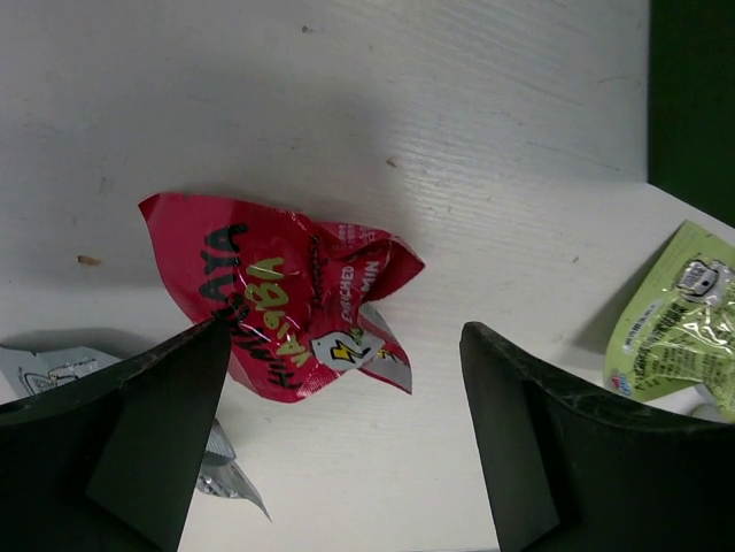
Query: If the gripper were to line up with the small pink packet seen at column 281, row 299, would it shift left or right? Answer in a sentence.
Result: Relative to the gripper, the small pink packet seen at column 281, row 299 is on the left.
